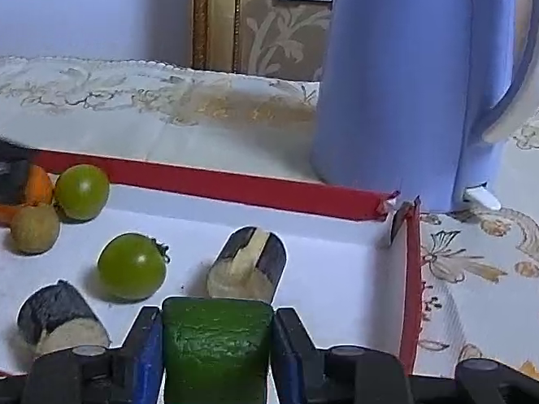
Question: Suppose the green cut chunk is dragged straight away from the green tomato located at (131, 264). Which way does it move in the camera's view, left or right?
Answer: right

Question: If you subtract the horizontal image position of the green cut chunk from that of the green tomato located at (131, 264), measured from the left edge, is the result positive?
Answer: no

